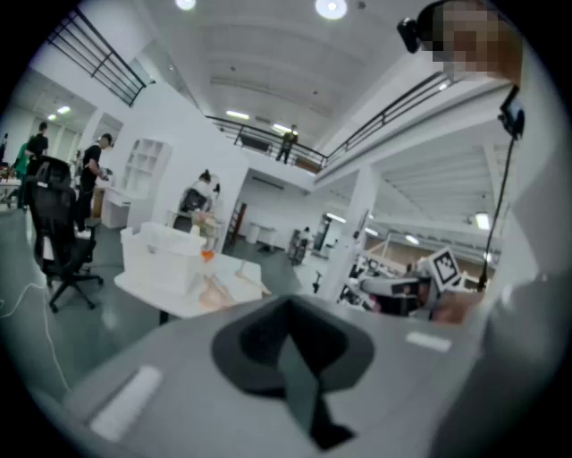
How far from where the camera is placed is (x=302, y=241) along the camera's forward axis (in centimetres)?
476.1

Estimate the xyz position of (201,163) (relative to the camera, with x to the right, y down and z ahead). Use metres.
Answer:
(-1.623, -1.257, 2.147)

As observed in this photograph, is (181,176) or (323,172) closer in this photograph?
(181,176)

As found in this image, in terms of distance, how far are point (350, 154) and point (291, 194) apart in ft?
9.656

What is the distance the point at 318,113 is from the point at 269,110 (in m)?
1.958

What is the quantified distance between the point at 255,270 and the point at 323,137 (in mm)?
5667

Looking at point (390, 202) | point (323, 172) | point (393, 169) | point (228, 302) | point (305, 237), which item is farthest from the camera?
point (305, 237)

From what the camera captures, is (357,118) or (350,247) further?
(357,118)

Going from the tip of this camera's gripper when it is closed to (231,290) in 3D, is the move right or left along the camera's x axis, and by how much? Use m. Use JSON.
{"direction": "left", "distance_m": 0.314}

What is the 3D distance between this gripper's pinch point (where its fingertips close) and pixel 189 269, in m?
0.546

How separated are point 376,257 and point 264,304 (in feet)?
5.404

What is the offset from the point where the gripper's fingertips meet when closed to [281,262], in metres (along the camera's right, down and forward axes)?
(-0.162, 0.902, 3.710)

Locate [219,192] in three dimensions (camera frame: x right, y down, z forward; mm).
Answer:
(-1245, -676, 2273)

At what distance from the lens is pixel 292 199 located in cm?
488.7

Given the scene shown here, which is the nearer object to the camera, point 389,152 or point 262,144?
point 389,152

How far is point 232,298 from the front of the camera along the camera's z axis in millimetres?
610

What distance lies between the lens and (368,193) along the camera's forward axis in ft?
5.483

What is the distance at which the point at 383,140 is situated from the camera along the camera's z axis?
1.369 meters

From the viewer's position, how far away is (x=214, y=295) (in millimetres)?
572

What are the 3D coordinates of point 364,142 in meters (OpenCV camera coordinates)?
(1.197, -1.356, 1.718)

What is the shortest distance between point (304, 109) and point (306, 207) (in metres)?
3.797

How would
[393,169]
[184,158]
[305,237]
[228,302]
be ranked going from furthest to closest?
[305,237]
[184,158]
[393,169]
[228,302]

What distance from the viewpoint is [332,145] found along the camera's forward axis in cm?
462.8

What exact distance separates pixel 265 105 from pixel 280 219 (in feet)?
15.110

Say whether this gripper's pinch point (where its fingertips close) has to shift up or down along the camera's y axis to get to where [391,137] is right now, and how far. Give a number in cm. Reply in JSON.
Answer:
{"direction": "up", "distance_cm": 121.6}

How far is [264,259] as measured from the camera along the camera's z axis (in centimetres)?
350.0

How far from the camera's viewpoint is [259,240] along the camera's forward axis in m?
4.842
